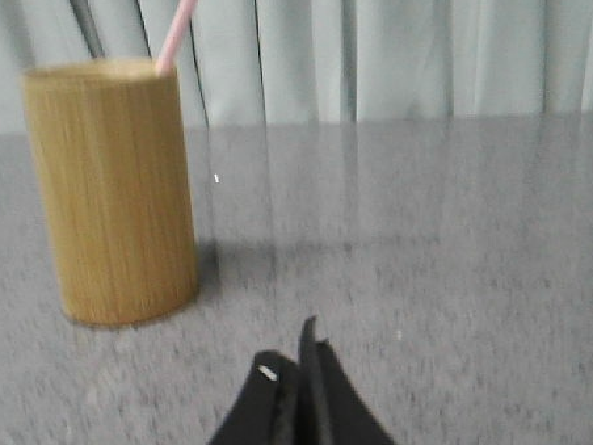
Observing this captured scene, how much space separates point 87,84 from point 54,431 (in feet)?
0.519

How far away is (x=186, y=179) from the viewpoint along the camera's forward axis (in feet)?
1.196

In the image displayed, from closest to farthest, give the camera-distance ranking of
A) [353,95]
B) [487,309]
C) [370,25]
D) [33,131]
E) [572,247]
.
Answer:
[33,131]
[487,309]
[572,247]
[370,25]
[353,95]

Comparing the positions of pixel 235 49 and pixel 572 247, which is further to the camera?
pixel 235 49

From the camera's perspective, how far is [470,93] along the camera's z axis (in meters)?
0.749

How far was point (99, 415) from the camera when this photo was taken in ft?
0.933

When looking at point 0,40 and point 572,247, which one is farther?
point 0,40

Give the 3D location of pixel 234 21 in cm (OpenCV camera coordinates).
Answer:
(-7.0, -22.7, 73.0)

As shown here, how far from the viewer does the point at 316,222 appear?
1.588 ft

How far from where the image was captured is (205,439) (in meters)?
0.267

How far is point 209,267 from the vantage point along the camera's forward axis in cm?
42.0

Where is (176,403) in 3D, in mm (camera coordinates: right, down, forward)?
(-54, 81, 289)

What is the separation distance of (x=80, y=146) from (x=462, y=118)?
0.543 meters

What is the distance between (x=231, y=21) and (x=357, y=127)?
18.7cm

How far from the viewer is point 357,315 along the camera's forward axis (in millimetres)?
352

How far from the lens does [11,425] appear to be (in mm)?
280

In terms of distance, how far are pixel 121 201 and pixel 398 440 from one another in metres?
0.176

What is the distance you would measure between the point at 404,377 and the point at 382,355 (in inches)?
0.78

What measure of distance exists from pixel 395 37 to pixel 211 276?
0.433 m

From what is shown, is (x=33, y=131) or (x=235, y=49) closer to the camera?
(x=33, y=131)

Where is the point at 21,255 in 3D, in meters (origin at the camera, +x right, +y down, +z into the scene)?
(-0.193, 0.023, 0.453)

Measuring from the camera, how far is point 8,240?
478 mm

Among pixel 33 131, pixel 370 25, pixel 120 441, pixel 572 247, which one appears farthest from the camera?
pixel 370 25
